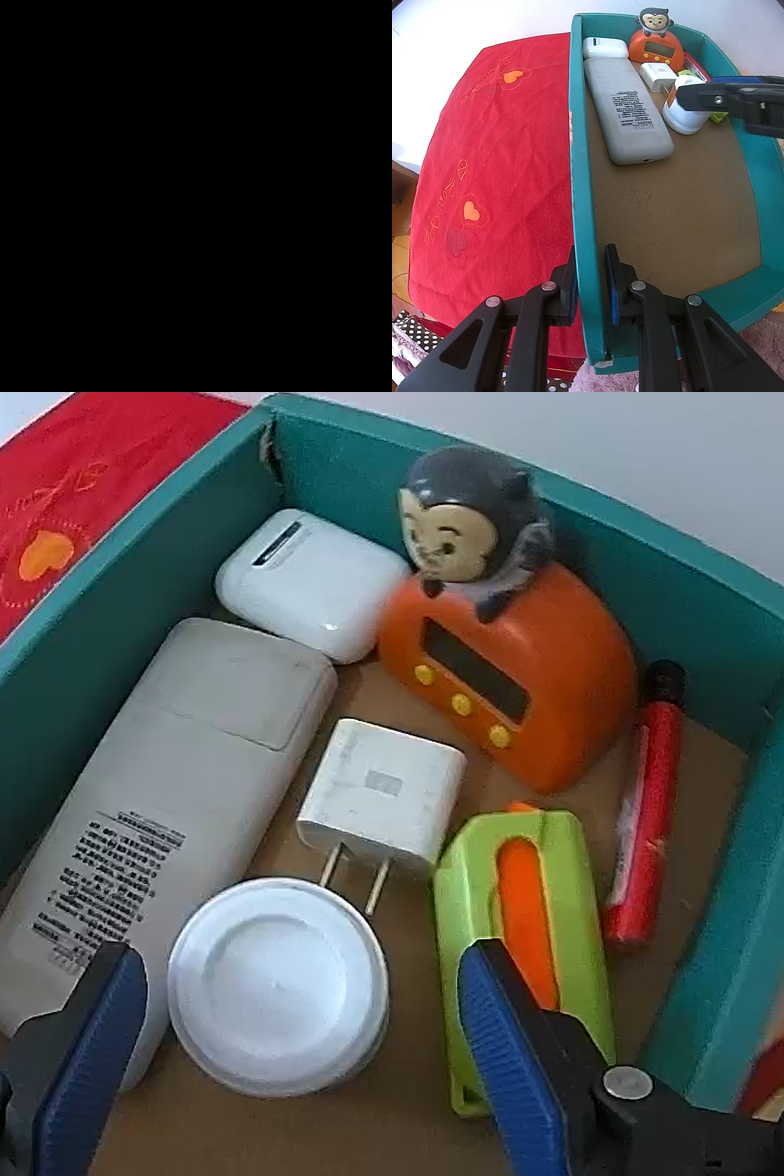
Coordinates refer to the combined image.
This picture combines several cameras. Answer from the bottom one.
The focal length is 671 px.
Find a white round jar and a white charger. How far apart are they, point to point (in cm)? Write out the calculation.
White round jar: pixel (279, 986), depth ~ 11.9 cm
White charger: pixel (382, 803), depth ~ 16.0 cm
Difference in the image plane ~ 4.0 cm
Depth difference = 16.0 - 11.9 = 4.1 cm
Distance = sqrt(difference in the image plane**2 + depth difference**2) = sqrt(4.0**2 + 4.1**2) = 5.7 cm
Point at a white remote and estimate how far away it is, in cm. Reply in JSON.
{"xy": [176, 803], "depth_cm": 17.0}
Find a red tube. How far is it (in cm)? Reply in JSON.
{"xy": [647, 826], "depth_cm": 15.1}
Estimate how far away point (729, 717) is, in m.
0.170
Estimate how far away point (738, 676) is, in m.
0.157
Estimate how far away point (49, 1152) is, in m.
0.066
